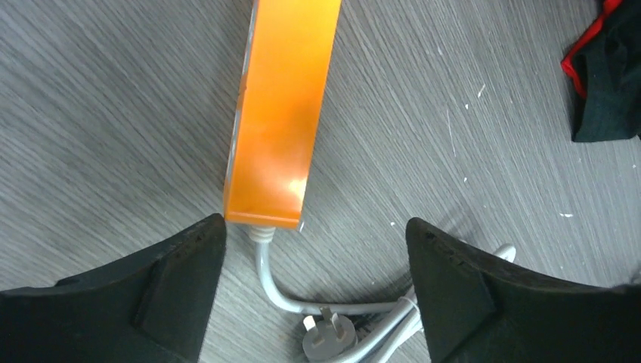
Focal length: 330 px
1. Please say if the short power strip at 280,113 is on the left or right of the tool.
Left
